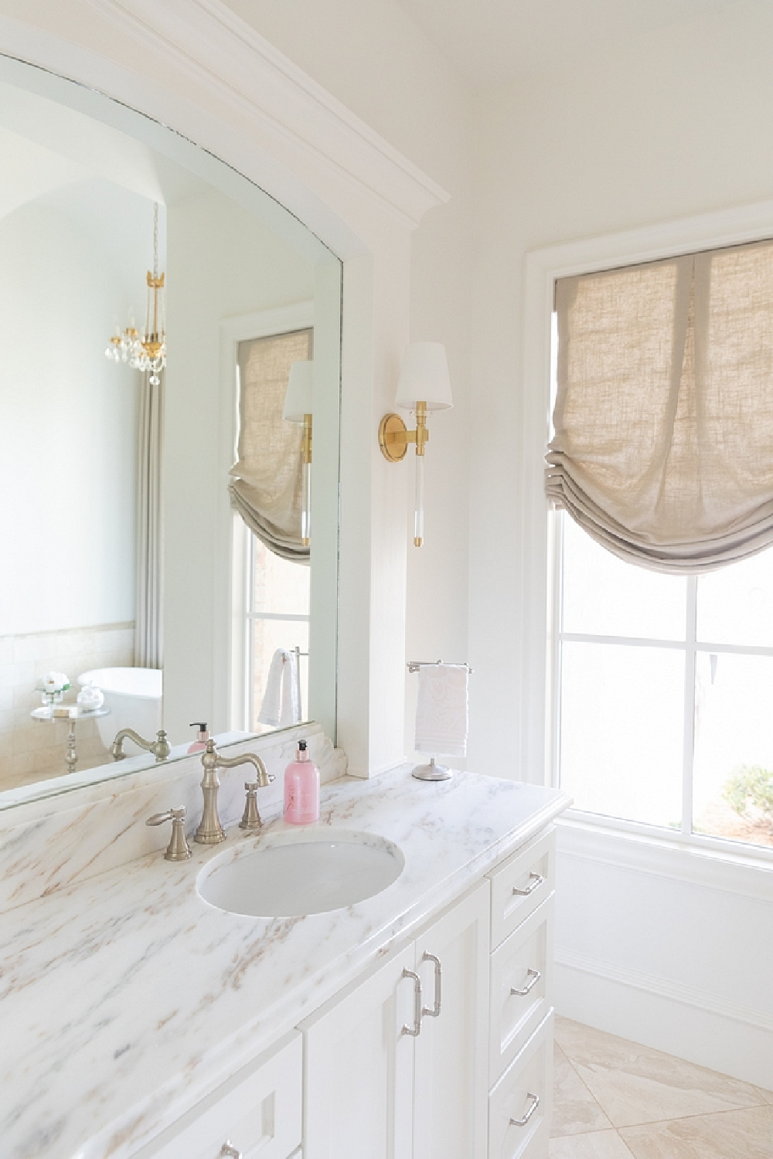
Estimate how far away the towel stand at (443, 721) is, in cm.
195.4
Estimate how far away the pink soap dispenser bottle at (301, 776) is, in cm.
158.5
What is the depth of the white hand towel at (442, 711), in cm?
197.8
